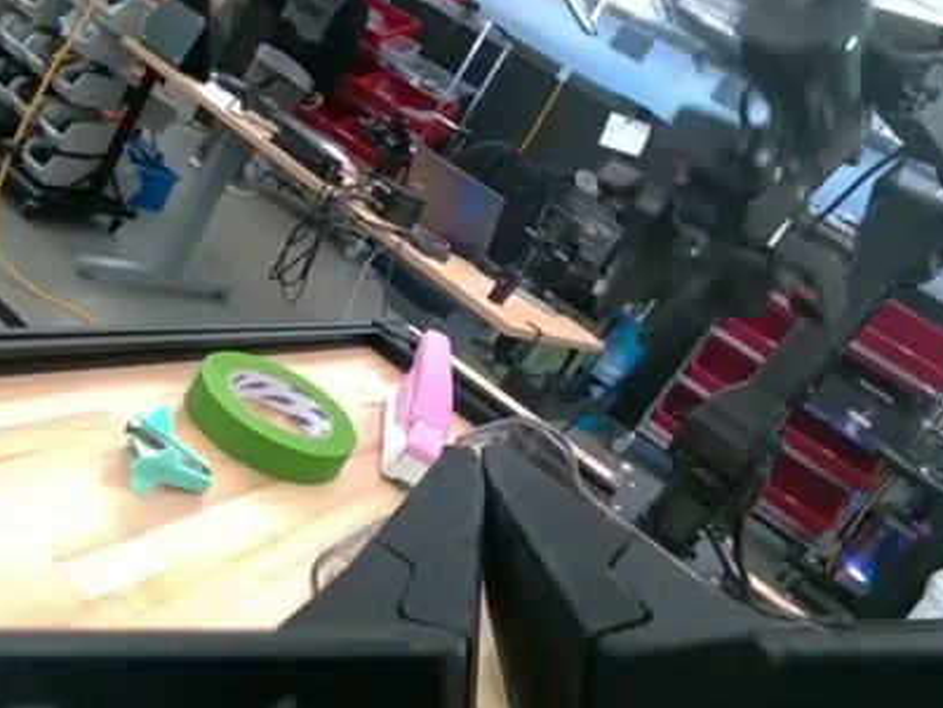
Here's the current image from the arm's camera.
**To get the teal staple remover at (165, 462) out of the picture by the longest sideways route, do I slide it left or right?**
right

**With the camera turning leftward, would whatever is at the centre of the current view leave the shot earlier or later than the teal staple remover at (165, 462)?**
earlier

